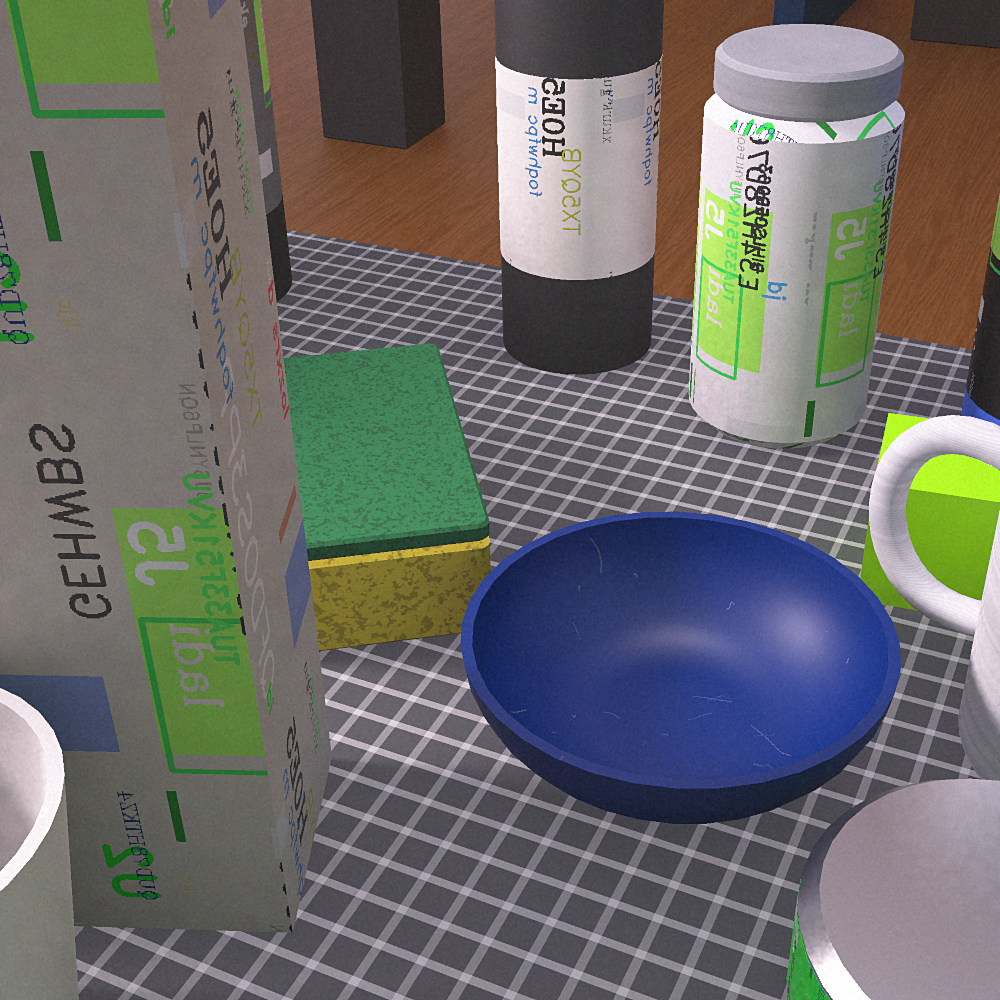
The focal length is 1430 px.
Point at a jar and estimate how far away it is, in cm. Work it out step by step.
Position in the image: (793, 230)
Edge pixels: (762, 446), (815, 24)
Apparent span = sqrt((815 - 762)^2 + (446 - 24)^2) = 425 px
Actual span ≈ 14.1 cm
Depth = focal length * actual span / apparent span = 1430 * 14.1 / 425 = 47.4 cm
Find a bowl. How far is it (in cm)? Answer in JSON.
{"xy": [679, 664], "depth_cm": 40.2}
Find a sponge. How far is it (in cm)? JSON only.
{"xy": [385, 495], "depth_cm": 41.4}
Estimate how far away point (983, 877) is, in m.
0.296
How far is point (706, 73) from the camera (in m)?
3.144
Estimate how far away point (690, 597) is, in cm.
41.2
